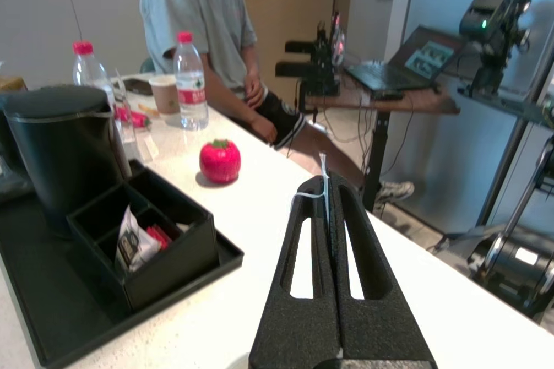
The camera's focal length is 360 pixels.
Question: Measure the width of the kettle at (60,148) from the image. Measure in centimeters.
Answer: 12.0

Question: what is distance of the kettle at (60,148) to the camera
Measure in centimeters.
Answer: 43.3

